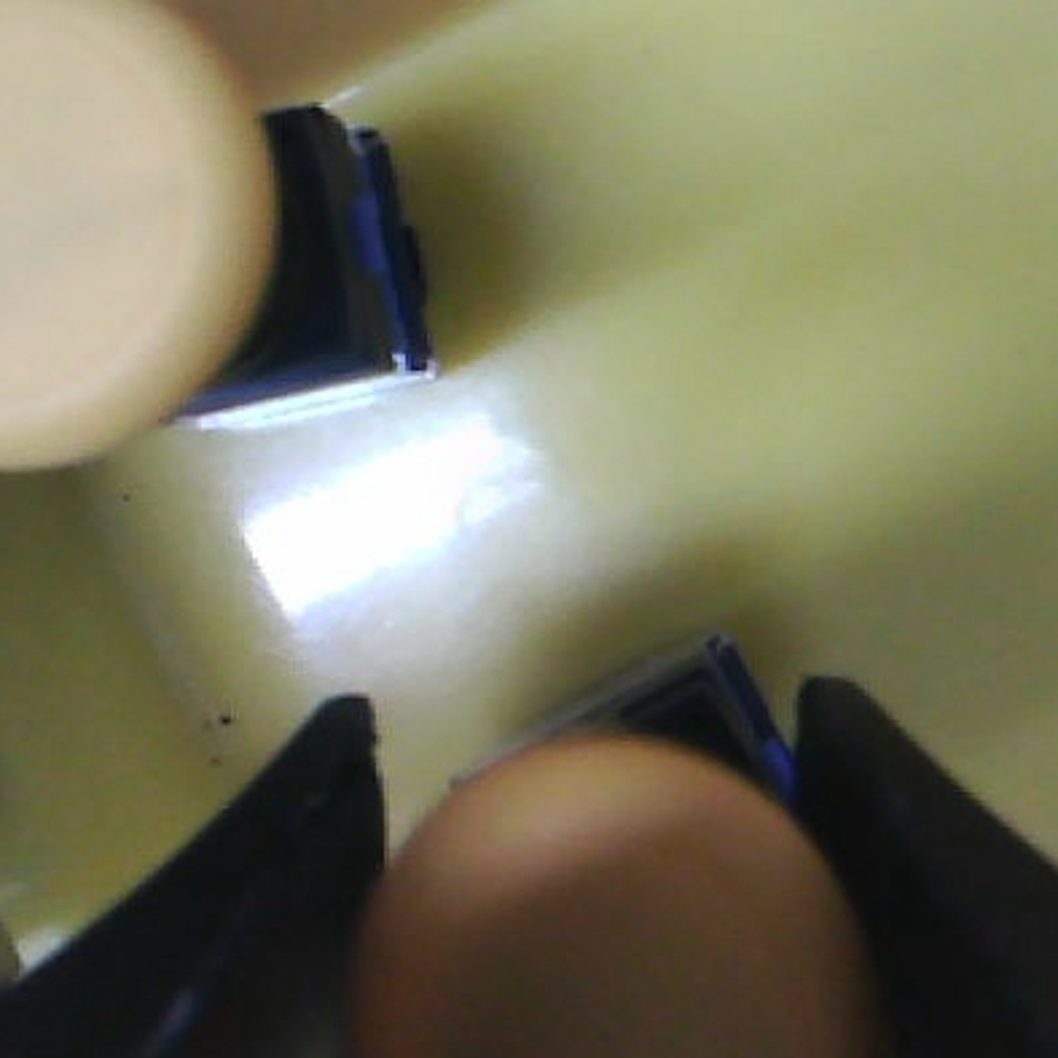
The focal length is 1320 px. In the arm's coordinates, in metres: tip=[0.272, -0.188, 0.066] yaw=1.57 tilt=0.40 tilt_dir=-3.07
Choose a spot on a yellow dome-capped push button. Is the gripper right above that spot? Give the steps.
Yellow dome-capped push button: pixel (17, 200)
Spot straight below the gripper: (614, 793)
Gap right in the picture ≈ -0.043 m
Gap up in the picture ≈ 0.050 m
Picture right, in the arm's axes = (cos(yaw), sin(yaw)) = (cos(1.57), sin(1.57)) = (0.001, 1.000)
Picture up, in the arm's axes = (-sin(yaw), cos(yaw)) = (-1.000, 0.001)
Move = gap right * picture right + gap up * picture up = -0.043 * (0.001, 1.000) + 0.050 * (-1.000, 0.001) = (-0.050, -0.043) m
Goal = tip + move = (0.272, -0.188) + (-0.050, -0.043) = (0.222, -0.231) m
Length of the move = sqrt((-0.050)^2 + (-0.043)^2) = 0.066 m
Lined up (within 0.02 m)? 0.066 >= 0.02, so no
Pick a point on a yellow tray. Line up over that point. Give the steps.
Yellow tray: pixel (930, 208)
Spot straight below the gripper: (614, 793)
Gap right in the picture ≈ 0.041 m
Gap up in the picture ≈ 0.062 m
Picture right, in the arm's axes = (cos(yaw), sin(yaw)) = (cos(1.57), sin(1.57)) = (0.001, 1.000)
Picture up, in the arm's axes = (-sin(yaw), cos(yaw)) = (-1.000, 0.001)
Move = gap right * picture right + gap up * picture up = 0.041 * (0.001, 1.000) + 0.062 * (-1.000, 0.001) = (-0.062, 0.041) m
Goal = tip + move = (0.272, -0.188) + (-0.062, 0.041) = (0.210, -0.147) m
Length of the move = sqrt((-0.062)^2 + 0.041^2) = 0.074 m
Lined up to begin with (within 0.02 m)? 0.074 >= 0.02, so no
